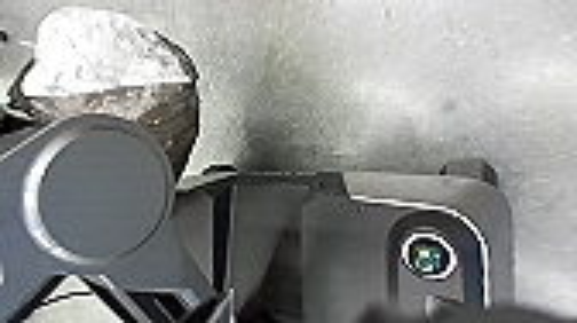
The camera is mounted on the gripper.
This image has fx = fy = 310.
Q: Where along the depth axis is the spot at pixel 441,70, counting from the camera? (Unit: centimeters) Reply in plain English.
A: That's 56.3 cm.
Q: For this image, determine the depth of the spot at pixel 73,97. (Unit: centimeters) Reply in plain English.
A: It's roughly 42.8 cm from the lens.
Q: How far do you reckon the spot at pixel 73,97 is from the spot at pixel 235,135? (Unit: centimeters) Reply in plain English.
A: 46.4 cm or so.
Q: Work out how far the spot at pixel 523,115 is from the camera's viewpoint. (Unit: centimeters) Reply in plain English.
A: Close to 50.2 cm.
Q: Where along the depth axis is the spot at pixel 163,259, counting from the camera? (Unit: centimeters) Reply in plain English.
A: Roughly 29.8 cm from the viewpoint.
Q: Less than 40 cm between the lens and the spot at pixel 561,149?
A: no
